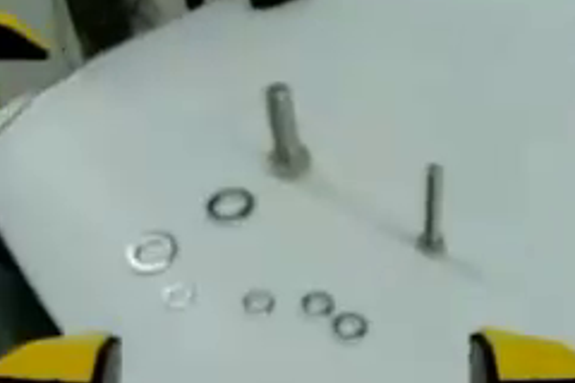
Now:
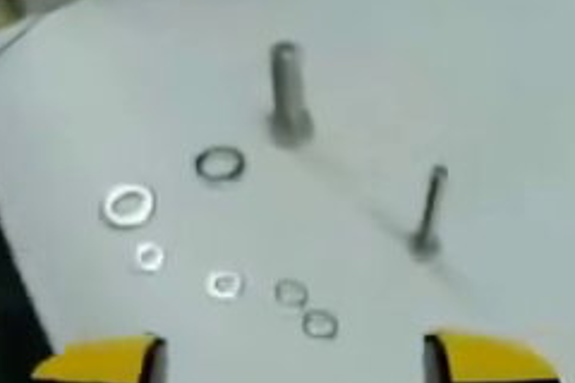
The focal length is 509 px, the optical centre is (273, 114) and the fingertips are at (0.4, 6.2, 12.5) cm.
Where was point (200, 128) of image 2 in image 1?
[205, 174]
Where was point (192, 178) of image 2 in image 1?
[206, 220]
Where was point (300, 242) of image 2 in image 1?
[317, 260]
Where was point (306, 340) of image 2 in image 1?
[338, 345]
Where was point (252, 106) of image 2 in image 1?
[252, 147]
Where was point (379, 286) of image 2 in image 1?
[398, 284]
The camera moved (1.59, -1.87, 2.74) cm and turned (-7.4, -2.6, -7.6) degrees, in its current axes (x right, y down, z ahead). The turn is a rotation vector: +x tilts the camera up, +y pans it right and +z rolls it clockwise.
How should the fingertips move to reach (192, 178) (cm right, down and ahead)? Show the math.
Match in image 1: (206, 220)
Lens distortion: small
With the camera's turn undone = (206, 220) rotated by (7.4, 2.6, 7.6) degrees = (221, 145)
Parallax in y = 145 - 178 = -33 px
Pixels from centre = 145 - 114 = 31 px
Depth = (focal length * move down - pixels from centre * move ahead) / parallax = (509 * (-1.87) - 31 * 2.74) / (-33) = (-951.83 - 84.94) / (-33) = -1036.77 / (-33) = 31.4 cm
Right of the camera = (x - centre x) * depth / focal length = (192 - 273) * 31.4 / 509 = -5.0 cm
Down from the camera = (y - centre y) * depth / focal length = (178 - 114) * 31.4 / 509 = 3.9 cm
From the fingertips = (right, down, depth) - fingertips = (-5.0, 3.9, 31.4) - (0.4, 6.2, 12.5) = (-5.4, -2.3, 18.9) cm
Between the fingers? no
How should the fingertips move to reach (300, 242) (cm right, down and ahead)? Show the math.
Match in image 1: (317, 260)
Lens distortion: small
With the camera's turn undone = (317, 260) rotated by (7.4, 2.6, 7.6) degrees = (324, 198)
Parallax in y = 198 - 242 = -44 px
Pixels from centre = 198 - 114 = 84 px
Depth = (focal length * move down - pixels from centre * move ahead) / parallax = (509 * (-1.87) - 84 * 2.74) / (-44) = (-951.83 - 230.16) / (-44) = -1181.99 / (-44) = 26.9 cm
Right of the camera ≈ 1.4 cm
Down from the camera ≈ 7.0 cm
From the fingertips = (right, down, depth) - fingertips = (1.4, 7.0, 26.9) - (0.4, 6.2, 12.5) = (1.0, 0.8, 14.4) cm
Between the fingers? no
